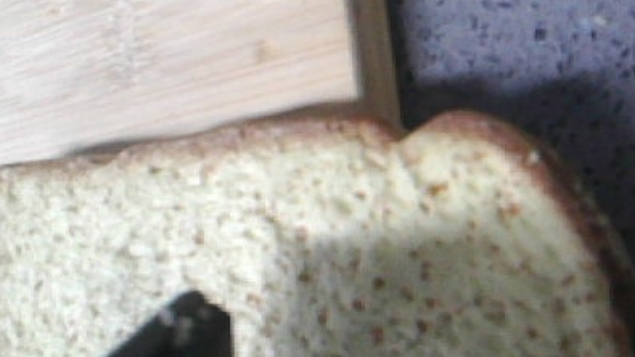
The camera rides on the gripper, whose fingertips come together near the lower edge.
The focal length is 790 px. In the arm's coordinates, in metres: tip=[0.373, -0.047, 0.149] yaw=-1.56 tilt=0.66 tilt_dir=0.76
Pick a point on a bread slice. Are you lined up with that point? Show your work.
Bread slice: pixel (430, 298)
Going straight down, the gripper lands at: (474, 335)
Offset right in the image ≈ -0.008 m
Offset up in the image ≈ 0.006 m
Image right, in the arm's axes = (cos(yaw), sin(yaw)) = (cos(-1.56), sin(-1.56)) = (0.011, -1.000)
Image up, in the arm's axes = (-sin(yaw), cos(yaw)) = (1.000, 0.011)
Move = offset right × image right + offset up × image up = -0.008 × (0.011, -1.000) + 0.006 × (1.000, 0.011) = (0.006, 0.008) m
Target = tip + move = (0.373, -0.047) + (0.006, 0.008) = (0.379, -0.039) m
Length of the move = √(0.006² + 0.008²) = 0.010 m
Lined up (within 0.02 m)? 0.010 < 0.02, so yes
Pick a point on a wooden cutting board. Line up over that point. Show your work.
Wooden cutting board: pixel (219, 4)
Going straight down, the gripper lands at: (474, 335)
Offset right in the image ≈ -0.067 m
Offset up in the image ≈ 0.066 m
Image right, in the arm's axes = (cos(yaw), sin(yaw)) = (cos(-1.56), sin(-1.56)) = (0.011, -1.000)
Image up, in the arm's axes = (-sin(yaw), cos(yaw)) = (1.000, 0.011)
Move = offset right × image right + offset up × image up = -0.067 × (0.011, -1.000) + 0.066 × (1.000, 0.011) = (0.065, 0.068) m
Target = tip + move = (0.373, -0.047) + (0.065, 0.068) = (0.438, 0.021) m
Length of the move = √(0.065² + 0.068²) = 0.094 m
Lined up already (within 0.02 m)? 0.094 ≥ 0.02, so no
